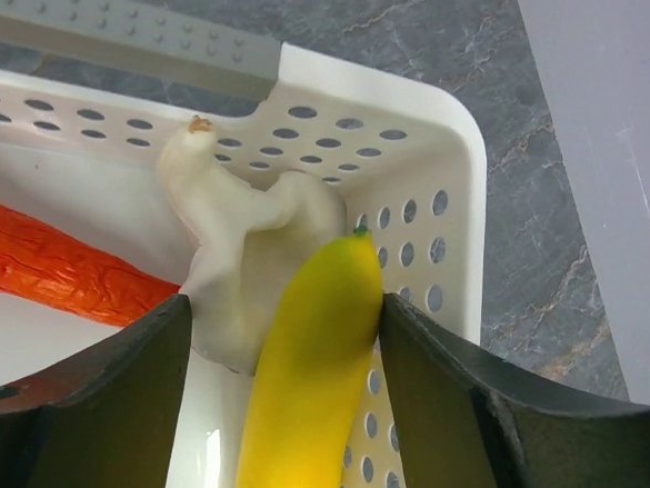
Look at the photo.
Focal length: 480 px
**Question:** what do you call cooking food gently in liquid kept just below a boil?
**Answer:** simmering

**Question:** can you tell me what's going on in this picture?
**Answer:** a dark two-fingered gripper is around a yellow banana-like item in a white basket, next to a pale lumpy item and a reddish-orange stick-shaped one, with a grey marbled surface beneath.

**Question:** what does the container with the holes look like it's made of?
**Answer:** it looks like it's made of plastic.

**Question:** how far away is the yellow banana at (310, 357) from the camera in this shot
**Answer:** 13.8 centimetres.

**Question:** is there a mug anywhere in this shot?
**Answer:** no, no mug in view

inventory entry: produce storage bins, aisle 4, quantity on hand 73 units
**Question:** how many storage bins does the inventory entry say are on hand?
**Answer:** the entry lists 73 units on hand.

